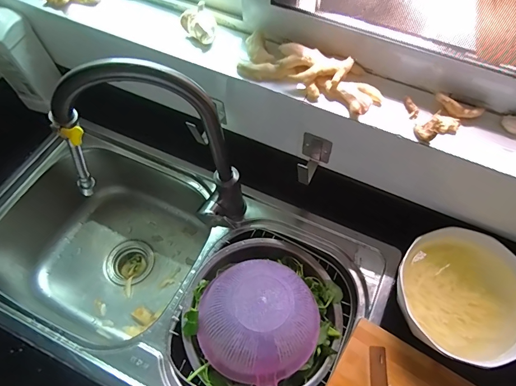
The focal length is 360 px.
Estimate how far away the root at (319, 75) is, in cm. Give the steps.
Edge pixels: (246, 47), (383, 98)
True span ≈ 22.1 cm
Span in pixels = √((383 − 246)² + (98 − 47)²) = 146 px
Depth = focal length × true span ÷ span in pixels = 360 × 22.1 ÷ 146 = 54.5 cm
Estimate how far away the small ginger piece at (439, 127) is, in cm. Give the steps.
Edge pixels: (414, 134), (459, 119)
True span ≈ 6.7 cm
Span in pixels = √((459 − 414)² + (134 − 119)²) = 47 px
Depth = focal length × true span ÷ span in pixels = 360 × 6.7 ÷ 47 = 51.3 cm
